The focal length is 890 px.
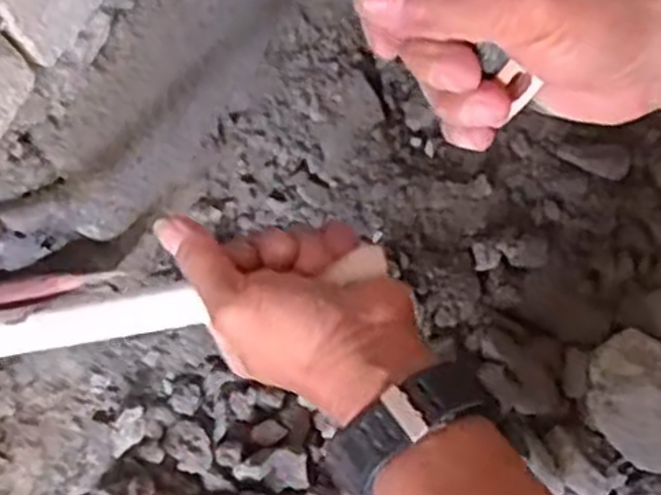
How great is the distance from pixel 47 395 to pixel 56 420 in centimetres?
2.3

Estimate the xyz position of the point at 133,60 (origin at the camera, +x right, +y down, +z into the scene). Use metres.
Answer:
(-0.104, -0.098, 0.470)

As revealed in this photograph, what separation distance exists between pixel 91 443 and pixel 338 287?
32.1 cm

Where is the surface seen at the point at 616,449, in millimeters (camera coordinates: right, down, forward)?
(224, 158, 698)

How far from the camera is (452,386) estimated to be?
0.36m

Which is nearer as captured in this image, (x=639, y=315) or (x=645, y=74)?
(x=645, y=74)

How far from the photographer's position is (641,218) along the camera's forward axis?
2.478 ft

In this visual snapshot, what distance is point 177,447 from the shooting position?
25.82 inches

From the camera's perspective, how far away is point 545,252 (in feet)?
2.44

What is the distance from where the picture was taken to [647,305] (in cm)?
71.7

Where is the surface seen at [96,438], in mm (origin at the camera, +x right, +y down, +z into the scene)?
(-169, 138, 640)

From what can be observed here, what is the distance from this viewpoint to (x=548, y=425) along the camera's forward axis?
0.72 meters

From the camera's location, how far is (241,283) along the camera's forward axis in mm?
383

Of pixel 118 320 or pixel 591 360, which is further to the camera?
pixel 591 360

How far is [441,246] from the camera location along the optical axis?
74.6 centimetres

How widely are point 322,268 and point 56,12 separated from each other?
164 millimetres

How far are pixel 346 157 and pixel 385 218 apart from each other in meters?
0.06

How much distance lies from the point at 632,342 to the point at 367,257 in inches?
14.25

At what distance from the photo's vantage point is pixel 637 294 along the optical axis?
2.370ft

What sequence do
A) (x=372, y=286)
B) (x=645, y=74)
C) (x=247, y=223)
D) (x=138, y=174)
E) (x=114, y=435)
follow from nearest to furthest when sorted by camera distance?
(x=645, y=74)
(x=372, y=286)
(x=138, y=174)
(x=114, y=435)
(x=247, y=223)

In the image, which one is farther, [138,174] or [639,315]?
[639,315]

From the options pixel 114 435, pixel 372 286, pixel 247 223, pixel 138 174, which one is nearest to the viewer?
pixel 372 286

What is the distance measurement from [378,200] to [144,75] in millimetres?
292
